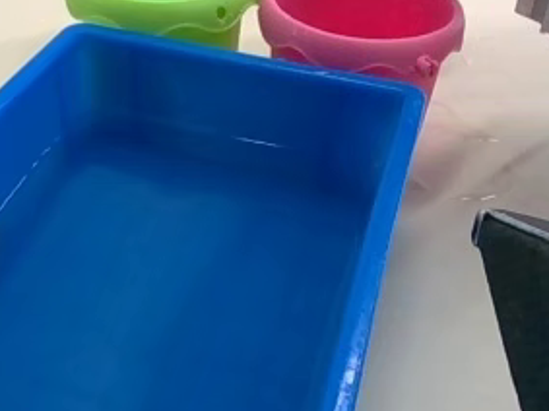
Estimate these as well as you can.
Of the two, pixel (330, 181) and pixel (487, 254), which one is farther back? Answer: pixel (330, 181)
Say the depth of pixel (309, 92). Measure in metres. Answer: 0.386 m
Tell me if pixel (322, 254) is beyond 0.19 m from the camera. (yes/no) Answer: yes
how far apart pixel (189, 347) and pixel (487, 254)
Measure in metres. Answer: 0.233 m
Find the depth of pixel (227, 347). Measure in metres. Answer: 0.319 m
Depth reading at pixel (138, 346)? Measure in metres. Answer: 0.316 m
How far from pixel (227, 347) is pixel (138, 346)? Measure in metres. Answer: 0.037 m
